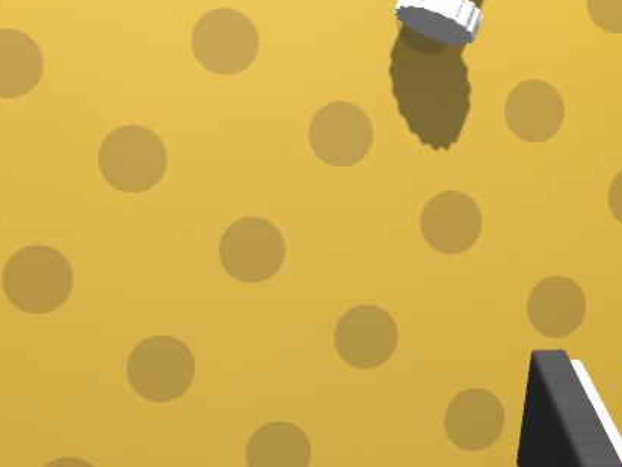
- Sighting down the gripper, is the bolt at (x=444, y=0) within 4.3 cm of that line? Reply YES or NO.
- NO
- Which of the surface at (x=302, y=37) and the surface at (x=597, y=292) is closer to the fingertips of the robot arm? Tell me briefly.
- It's the surface at (x=302, y=37) that's closer.
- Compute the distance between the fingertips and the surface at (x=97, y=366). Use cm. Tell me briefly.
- I estimate 9.2 cm.
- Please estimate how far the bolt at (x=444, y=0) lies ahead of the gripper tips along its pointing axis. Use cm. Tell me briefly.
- That'd be 9.9 cm.
